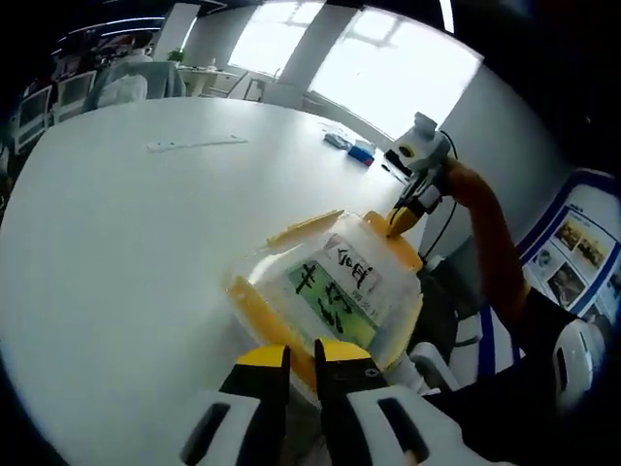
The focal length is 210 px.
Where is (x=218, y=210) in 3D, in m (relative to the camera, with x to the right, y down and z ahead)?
(-0.146, -0.059, 0.312)

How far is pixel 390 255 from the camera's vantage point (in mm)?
236

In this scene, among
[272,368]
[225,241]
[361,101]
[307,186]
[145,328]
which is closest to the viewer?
[272,368]

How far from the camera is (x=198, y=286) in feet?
0.709

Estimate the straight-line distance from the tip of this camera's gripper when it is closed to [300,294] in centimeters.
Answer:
3.0

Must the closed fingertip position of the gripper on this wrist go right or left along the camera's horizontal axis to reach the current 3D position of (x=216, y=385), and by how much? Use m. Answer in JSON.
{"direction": "left", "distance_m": 0.087}

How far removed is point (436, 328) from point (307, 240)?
1.137m

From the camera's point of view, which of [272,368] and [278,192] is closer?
[272,368]

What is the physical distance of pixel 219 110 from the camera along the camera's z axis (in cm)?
66.2

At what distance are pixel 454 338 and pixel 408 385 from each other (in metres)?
0.956

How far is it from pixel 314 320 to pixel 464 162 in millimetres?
2359

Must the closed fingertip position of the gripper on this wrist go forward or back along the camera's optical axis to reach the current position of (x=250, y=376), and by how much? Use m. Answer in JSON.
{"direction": "back", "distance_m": 0.052}

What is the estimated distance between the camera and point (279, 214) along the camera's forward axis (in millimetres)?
375

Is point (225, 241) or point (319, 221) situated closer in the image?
point (319, 221)

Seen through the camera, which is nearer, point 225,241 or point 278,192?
point 225,241

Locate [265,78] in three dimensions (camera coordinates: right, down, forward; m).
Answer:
(-0.689, -2.751, 2.468)

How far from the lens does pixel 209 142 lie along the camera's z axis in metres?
0.447

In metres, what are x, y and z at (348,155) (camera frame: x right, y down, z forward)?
(0.199, -0.434, 0.905)

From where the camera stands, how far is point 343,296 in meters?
0.166

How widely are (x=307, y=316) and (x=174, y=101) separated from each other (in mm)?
1007

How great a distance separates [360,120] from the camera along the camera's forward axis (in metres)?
2.055

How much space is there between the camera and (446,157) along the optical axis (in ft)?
0.919

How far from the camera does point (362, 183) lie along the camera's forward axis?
708mm

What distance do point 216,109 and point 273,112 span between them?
38.2 centimetres

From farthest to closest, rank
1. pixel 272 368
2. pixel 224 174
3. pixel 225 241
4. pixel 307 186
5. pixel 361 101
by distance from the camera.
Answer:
pixel 361 101 → pixel 307 186 → pixel 224 174 → pixel 225 241 → pixel 272 368

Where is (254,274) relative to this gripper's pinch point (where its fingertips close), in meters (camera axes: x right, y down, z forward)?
(-0.036, -0.030, 0.022)

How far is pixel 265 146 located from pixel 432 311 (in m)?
1.191
